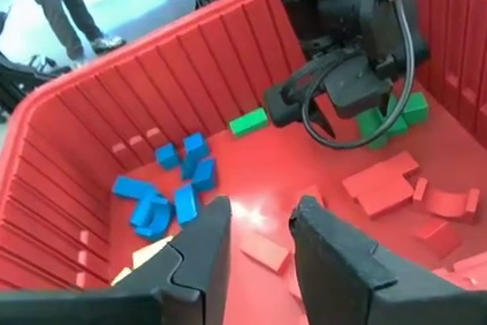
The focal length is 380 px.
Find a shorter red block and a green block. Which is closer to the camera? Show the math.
Shorter red block: pixel (435, 233), depth ≈ 40.0 cm
Green block: pixel (415, 113), depth ≈ 49.9 cm
Comparison: 40.0 < 49.9
Closer to the camera: shorter red block
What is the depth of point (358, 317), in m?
0.063
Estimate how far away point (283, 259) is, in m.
0.442
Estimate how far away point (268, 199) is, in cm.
51.7
